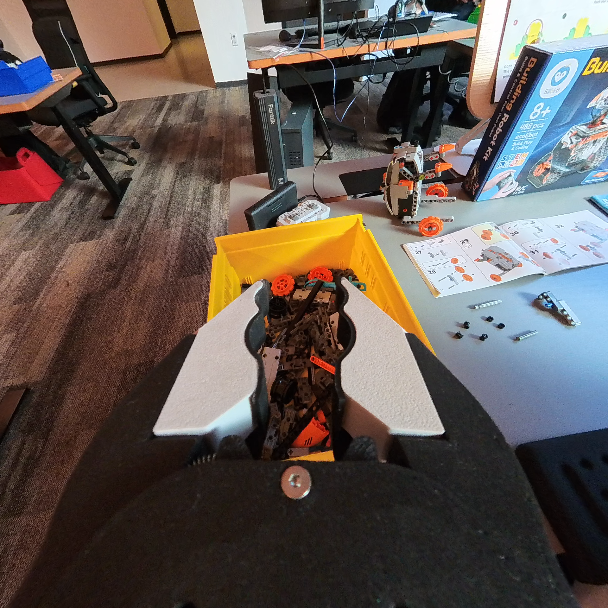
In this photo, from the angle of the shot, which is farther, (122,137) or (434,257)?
(122,137)

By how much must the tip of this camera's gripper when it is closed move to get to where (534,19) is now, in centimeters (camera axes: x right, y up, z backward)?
(37.5, 44.7, -26.2)

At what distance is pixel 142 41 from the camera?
186.76 inches

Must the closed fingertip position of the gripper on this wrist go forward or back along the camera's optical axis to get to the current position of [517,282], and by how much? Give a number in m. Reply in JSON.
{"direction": "forward", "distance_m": 0.248}

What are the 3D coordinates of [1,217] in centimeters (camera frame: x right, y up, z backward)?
(-235.4, 67.1, -198.3)

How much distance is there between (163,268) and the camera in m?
1.516

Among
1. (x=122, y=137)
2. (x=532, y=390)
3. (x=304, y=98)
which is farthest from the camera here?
(x=122, y=137)

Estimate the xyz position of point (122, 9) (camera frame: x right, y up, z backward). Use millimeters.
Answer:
(-3147, 5121, -4428)

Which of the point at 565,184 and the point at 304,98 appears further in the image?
the point at 304,98

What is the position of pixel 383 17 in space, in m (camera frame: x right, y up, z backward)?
(0.523, 1.885, -1.676)

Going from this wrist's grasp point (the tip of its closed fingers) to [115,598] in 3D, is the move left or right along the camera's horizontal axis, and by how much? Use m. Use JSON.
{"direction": "left", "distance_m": 0.027}

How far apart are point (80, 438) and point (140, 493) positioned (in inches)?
52.85

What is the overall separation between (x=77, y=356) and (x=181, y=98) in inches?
151.12

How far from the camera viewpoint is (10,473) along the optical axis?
0.932m

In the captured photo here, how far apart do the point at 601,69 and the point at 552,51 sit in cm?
9.2

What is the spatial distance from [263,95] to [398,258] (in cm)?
39.0

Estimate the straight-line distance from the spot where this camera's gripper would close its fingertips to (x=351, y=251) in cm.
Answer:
27.5

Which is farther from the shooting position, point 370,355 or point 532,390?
point 532,390

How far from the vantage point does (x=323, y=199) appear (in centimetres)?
58.0

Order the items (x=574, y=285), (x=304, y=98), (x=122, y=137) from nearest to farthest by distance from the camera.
1. (x=574, y=285)
2. (x=304, y=98)
3. (x=122, y=137)

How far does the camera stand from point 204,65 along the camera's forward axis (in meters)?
4.318

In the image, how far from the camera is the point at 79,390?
1102mm

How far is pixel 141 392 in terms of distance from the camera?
72 millimetres

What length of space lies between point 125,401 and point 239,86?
189.86 inches

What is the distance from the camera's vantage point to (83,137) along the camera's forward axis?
1.688 m

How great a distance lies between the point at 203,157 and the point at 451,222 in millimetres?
2534

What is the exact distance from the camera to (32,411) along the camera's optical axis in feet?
3.478
